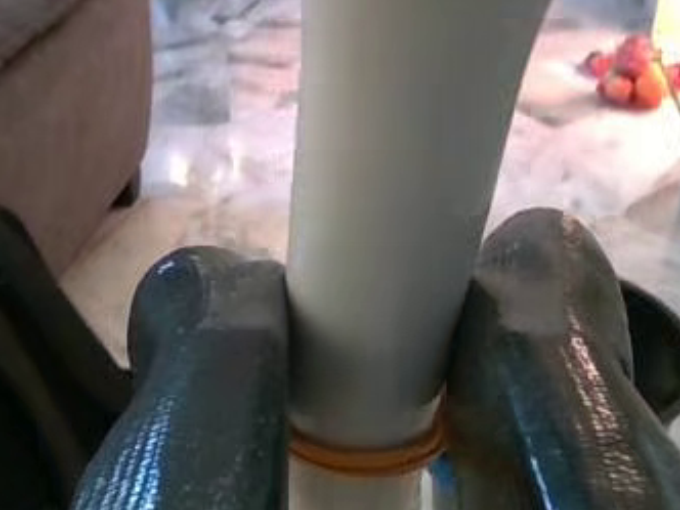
**Depth comparison between pixel (39,291) and pixel (416,209): which is farther?
(A) pixel (39,291) (B) pixel (416,209)**
A

**Report the depth value at pixel (390,74).
(A) 0.071 m (B) 0.048 m**
A

**Compared with pixel (62,384), is pixel (476,93) closer to the camera?
(A) Yes (B) No**
A

